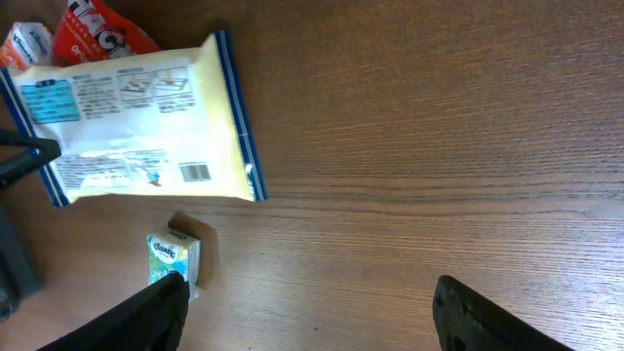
Suppose you trimmed away the right half of the picture. Would most of the teal-and-white Kleenex tissue pack at pixel <174, 248> remain?
A. no
B. yes
Answer: B
For someone behind the camera facing the same way, is the teal-and-white Kleenex tissue pack at pixel <174, 248> on their left-hand side?
A. yes
B. no
Answer: A
